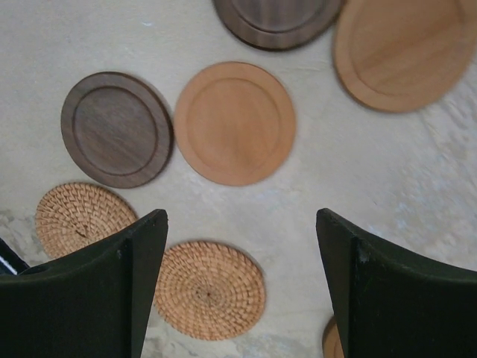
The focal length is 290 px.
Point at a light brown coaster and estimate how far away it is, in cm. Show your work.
Pixel: (234, 119)
Opposite edges: (234, 62), (234, 185)
Size in the image = 185 - 62 = 123 px
Physical size ≈ 8.9 cm
Distance = focal length · physical size / size in the image = 290 · 8.9 / 123 = 21.0 cm
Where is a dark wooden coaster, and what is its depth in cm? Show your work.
Pixel: (116, 128)
Opposite edges: (74, 86), (159, 171)
Size in the image = √((159 - 74)² + (171 - 86)²) = 120 px
Physical size ≈ 8.9 cm
Distance = focal length · physical size / size in the image = 290 · 8.9 / 120 = 21.5 cm
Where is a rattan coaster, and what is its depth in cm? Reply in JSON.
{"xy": [211, 287], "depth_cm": 26.1}
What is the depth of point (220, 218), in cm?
24.6
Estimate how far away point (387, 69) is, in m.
0.193
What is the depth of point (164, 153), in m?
0.226
